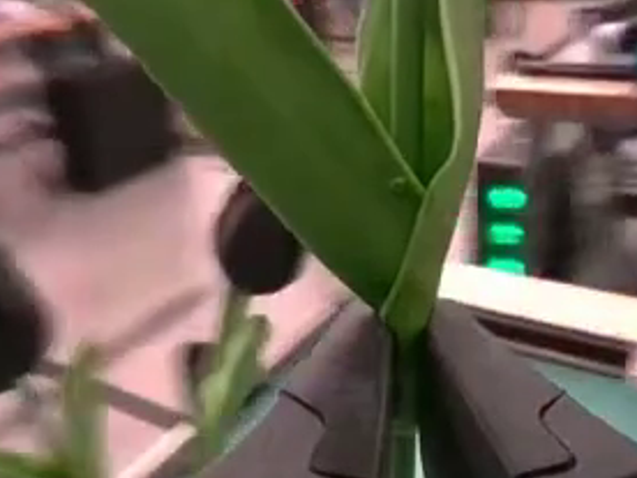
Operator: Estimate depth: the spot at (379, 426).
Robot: roughly 6.8 cm
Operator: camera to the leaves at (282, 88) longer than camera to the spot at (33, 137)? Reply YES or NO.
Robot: NO
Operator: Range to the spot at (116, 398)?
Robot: roughly 220.0 cm
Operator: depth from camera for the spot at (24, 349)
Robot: roughly 21.2 cm
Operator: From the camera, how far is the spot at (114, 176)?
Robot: roughly 364.2 cm
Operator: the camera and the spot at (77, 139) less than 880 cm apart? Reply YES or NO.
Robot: YES
